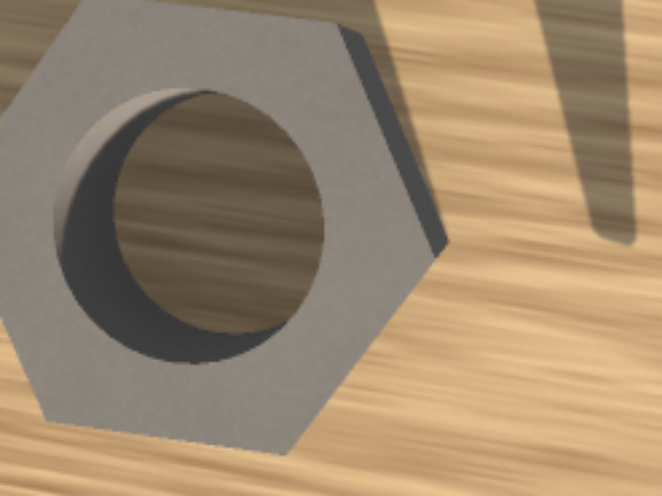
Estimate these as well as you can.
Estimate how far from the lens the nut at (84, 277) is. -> Close to 150 millimetres.
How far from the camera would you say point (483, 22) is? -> Approximately 158 millimetres.
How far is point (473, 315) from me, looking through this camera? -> Maybe 160 millimetres.
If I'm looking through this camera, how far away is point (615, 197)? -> Depth: 158 millimetres.
